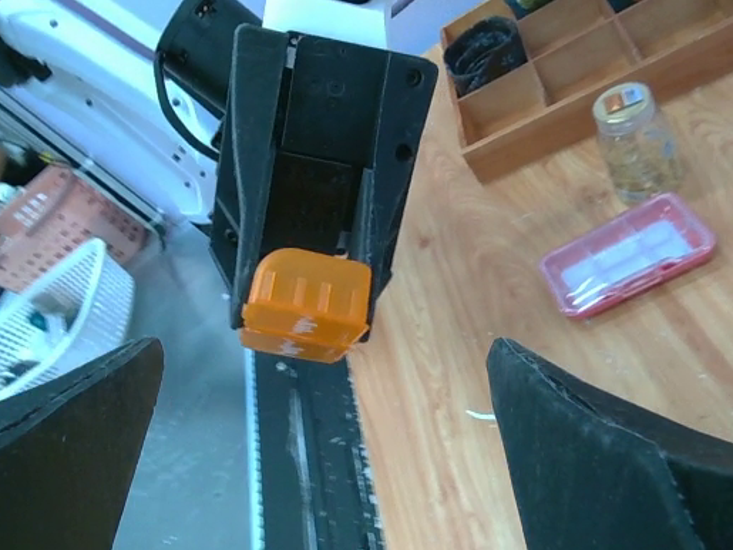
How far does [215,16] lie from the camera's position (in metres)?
0.296

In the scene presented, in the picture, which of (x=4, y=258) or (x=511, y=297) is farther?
(x=4, y=258)

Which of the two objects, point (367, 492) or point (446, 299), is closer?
point (367, 492)

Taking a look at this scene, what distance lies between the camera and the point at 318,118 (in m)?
0.243

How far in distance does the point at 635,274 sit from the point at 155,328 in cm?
63.3

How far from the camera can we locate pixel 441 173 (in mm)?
630

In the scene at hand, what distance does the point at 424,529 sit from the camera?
0.412 metres

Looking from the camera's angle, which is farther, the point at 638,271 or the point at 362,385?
the point at 362,385

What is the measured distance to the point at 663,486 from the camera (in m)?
0.070

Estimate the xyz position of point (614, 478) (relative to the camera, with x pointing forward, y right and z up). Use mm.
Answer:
(82, 36, -30)

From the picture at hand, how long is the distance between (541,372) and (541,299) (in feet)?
1.208

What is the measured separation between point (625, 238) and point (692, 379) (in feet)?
0.407

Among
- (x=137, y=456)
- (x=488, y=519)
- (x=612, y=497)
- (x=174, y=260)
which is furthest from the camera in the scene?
(x=174, y=260)

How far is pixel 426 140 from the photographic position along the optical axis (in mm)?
681

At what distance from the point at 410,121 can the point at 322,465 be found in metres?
0.359

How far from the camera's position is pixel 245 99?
220 mm

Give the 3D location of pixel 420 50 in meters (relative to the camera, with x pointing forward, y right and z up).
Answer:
(0.816, 0.079, 0.329)

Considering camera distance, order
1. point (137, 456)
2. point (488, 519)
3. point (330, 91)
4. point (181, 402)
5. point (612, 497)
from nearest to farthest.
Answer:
point (612, 497), point (137, 456), point (330, 91), point (488, 519), point (181, 402)

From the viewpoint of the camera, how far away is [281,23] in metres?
0.235

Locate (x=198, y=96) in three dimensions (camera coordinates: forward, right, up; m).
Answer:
(0.316, -0.097, 0.103)

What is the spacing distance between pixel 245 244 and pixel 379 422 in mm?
324

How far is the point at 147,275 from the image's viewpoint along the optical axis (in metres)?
0.901

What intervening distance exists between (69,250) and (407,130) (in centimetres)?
84.4
